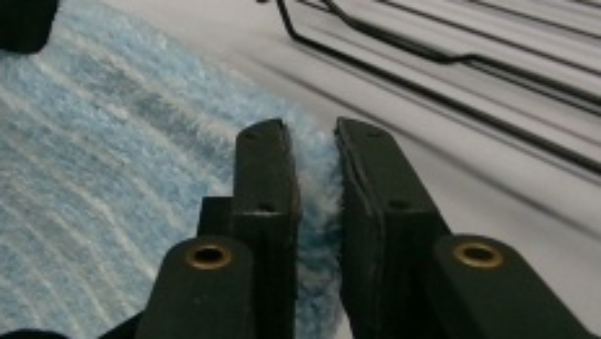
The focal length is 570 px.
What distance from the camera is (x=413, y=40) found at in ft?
0.987

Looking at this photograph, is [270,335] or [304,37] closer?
[270,335]

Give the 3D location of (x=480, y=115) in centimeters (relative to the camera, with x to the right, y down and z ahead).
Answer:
(7.9, -2.5, 25.5)

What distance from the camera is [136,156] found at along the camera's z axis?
0.513ft

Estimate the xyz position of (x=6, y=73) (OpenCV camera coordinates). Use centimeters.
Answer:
(-9.3, -3.0, 16.9)

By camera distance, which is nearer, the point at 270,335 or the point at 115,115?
the point at 270,335

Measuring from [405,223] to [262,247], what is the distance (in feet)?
0.064

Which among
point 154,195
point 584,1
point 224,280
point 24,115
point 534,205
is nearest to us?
point 224,280

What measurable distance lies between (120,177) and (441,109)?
0.161 meters

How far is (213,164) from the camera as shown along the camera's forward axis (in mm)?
138

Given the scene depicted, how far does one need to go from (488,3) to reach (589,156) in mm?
111

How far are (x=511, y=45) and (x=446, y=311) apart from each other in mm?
244

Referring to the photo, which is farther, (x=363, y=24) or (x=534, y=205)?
(x=363, y=24)

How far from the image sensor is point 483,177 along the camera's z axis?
0.237m

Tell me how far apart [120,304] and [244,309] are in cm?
11.3

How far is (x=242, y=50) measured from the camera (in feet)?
1.091

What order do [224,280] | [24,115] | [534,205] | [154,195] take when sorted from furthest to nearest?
[534,205] > [24,115] > [154,195] > [224,280]

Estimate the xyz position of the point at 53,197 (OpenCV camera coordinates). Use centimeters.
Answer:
(-7.7, 0.9, 17.1)

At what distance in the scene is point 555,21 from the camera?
0.284 metres

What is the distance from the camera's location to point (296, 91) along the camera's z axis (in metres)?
0.298

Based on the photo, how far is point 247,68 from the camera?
0.320 meters

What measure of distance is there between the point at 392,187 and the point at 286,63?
0.239m

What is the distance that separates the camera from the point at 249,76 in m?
0.315
